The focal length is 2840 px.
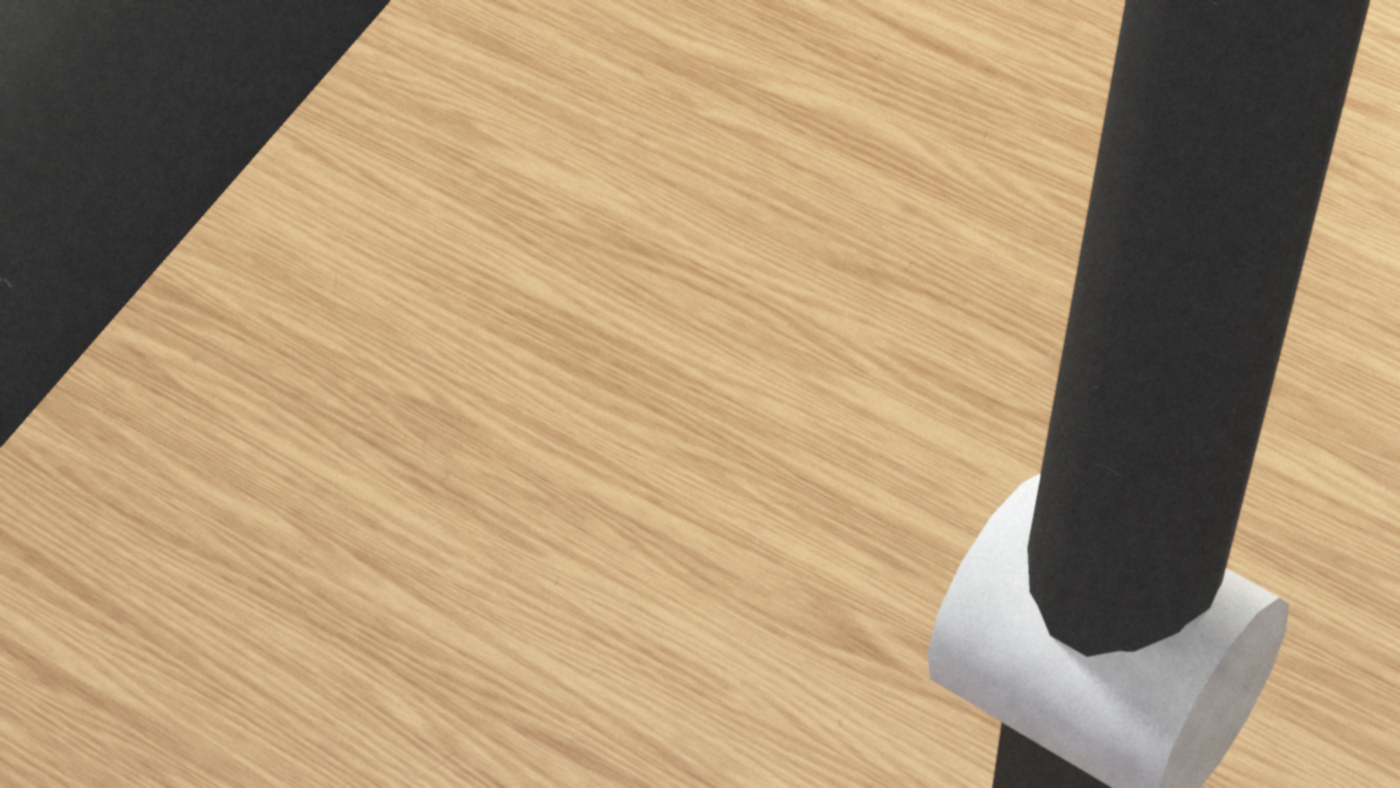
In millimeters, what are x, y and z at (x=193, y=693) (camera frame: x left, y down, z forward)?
(166, 98, 930)

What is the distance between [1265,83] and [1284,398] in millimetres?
452

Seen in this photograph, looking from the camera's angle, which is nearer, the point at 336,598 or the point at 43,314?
the point at 43,314

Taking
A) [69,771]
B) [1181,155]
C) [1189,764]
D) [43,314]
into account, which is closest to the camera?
[43,314]

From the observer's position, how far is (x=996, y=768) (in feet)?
2.587

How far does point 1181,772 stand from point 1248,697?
36 millimetres

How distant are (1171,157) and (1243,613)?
0.512ft

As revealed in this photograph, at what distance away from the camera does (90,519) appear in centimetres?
98.1

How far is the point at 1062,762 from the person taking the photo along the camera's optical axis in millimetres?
753

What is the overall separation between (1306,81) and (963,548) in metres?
0.404

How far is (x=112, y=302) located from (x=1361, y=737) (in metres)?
0.698

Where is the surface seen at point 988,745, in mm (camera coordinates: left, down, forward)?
(-93, 114, 918)

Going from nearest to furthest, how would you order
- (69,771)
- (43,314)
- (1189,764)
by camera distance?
1. (43,314)
2. (1189,764)
3. (69,771)

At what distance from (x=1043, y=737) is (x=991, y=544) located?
53 millimetres

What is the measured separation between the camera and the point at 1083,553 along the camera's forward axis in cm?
69.8

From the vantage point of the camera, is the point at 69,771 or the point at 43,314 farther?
the point at 69,771

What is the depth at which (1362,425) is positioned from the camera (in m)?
1.016

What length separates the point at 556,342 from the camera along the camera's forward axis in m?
1.041

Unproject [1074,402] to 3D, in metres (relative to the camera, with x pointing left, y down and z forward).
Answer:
(-0.089, 0.002, 0.675)

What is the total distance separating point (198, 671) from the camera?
936mm

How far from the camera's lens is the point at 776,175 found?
3.623 ft

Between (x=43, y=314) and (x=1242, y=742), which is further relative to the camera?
(x=1242, y=742)

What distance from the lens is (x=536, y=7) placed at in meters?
1.173
